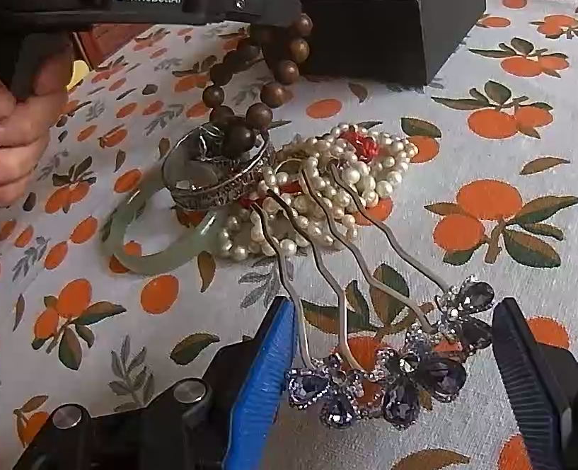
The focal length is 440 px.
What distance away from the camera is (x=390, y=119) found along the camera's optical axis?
224mm

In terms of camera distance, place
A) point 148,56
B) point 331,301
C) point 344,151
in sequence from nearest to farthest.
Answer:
1. point 331,301
2. point 344,151
3. point 148,56

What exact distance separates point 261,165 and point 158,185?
8.3cm

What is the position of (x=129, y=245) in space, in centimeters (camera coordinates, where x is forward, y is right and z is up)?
(22.1, -8.5, -0.6)

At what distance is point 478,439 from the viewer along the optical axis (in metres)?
0.11

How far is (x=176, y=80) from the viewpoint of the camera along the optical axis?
0.35 meters

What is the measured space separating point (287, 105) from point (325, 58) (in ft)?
0.13

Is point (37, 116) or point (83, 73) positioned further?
point (83, 73)

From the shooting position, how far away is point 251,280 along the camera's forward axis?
0.18m

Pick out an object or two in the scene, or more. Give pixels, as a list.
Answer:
- purple-flowered silver hair comb (390, 360)
- dark wooden bead bracelet (256, 77)
- pale green jade bangle (150, 247)

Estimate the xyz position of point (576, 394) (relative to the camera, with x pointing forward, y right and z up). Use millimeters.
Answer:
(65, 52, -32)

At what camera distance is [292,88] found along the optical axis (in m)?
0.28

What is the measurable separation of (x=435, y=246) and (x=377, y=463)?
86mm

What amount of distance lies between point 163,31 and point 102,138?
224 mm

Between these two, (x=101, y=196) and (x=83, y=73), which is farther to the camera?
(x=83, y=73)

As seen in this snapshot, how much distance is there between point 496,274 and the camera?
0.14 metres

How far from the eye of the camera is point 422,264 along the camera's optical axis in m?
0.16

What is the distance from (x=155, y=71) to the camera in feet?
1.25
